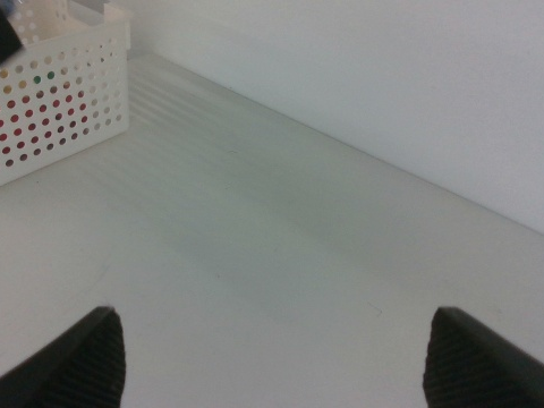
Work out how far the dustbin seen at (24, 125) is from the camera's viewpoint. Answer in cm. Depth: 51.4 cm.
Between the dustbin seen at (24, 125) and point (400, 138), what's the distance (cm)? They're about 41.3 cm apart.
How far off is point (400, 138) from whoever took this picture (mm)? About 607 mm from the camera.
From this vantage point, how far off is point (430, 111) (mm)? It's 567 mm away.
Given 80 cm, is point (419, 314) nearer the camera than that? yes
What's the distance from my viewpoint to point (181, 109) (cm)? The camera is 70.7 cm from point (181, 109).
